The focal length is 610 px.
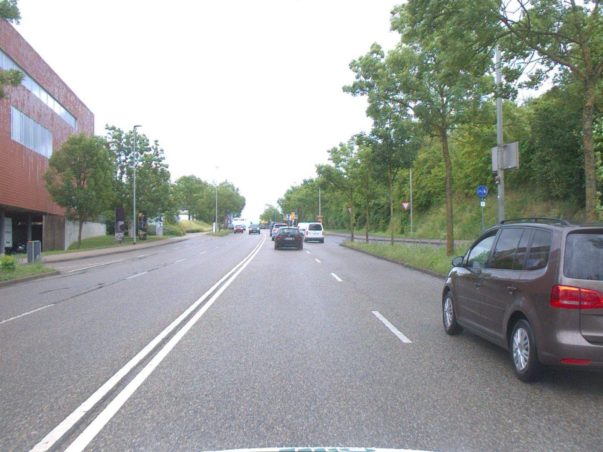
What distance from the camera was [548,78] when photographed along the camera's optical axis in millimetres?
14881

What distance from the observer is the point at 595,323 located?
5.10 metres

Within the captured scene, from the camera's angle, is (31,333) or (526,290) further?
(31,333)

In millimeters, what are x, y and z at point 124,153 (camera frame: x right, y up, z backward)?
(-16870, 6576, -57756)

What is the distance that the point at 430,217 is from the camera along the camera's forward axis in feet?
185

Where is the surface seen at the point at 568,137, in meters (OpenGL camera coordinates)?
(13.21, 4.19, -30.22)

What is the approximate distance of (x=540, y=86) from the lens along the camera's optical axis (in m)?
14.6

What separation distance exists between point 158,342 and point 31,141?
50513 millimetres

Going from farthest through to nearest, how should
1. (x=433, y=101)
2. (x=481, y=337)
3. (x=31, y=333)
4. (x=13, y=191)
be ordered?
(x=13, y=191), (x=433, y=101), (x=31, y=333), (x=481, y=337)

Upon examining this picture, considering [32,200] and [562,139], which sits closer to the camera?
[562,139]

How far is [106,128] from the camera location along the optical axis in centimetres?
5896

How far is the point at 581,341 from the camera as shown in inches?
206

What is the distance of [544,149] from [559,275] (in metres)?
29.3

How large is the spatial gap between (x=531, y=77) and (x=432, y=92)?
731 cm

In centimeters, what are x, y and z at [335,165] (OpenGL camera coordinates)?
(268, 453, -4767)

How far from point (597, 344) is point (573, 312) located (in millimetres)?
386

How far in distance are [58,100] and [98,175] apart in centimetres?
2116

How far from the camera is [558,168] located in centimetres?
3103

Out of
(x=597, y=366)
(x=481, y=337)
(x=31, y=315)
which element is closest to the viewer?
(x=597, y=366)

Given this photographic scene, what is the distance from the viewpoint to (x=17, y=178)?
4899 cm

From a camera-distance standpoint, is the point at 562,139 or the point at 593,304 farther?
the point at 562,139

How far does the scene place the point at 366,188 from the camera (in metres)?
40.5

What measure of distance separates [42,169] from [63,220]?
195 inches
